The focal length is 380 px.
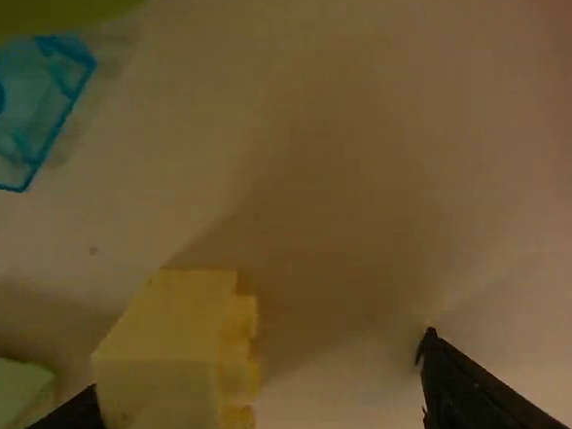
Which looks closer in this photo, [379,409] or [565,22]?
[565,22]

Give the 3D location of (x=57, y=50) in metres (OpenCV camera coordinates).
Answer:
(-0.042, -0.030, 0.070)

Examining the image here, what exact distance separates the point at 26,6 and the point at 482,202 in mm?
96

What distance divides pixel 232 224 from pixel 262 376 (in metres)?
0.043

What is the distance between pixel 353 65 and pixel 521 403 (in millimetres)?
68

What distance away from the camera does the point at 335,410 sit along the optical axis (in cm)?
10.1

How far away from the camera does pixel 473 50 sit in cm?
7.4

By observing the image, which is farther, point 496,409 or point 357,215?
point 357,215

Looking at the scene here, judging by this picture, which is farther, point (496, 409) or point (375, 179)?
point (375, 179)

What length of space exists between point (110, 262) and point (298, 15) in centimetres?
6.8

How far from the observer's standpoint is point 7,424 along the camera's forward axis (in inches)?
3.12

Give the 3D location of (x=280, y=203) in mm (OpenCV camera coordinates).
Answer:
(-1, -2, 84)

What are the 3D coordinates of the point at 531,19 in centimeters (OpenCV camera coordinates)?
(4.7, -3.7, 7.2)

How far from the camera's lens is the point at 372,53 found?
0.075m

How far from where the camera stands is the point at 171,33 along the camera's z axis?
7.5 cm

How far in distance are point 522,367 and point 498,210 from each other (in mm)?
44

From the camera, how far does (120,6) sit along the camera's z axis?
7.4 cm

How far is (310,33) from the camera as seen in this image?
0.074 metres

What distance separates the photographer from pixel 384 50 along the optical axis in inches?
2.93

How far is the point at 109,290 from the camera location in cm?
9.2

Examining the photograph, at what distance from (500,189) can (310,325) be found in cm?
5.4
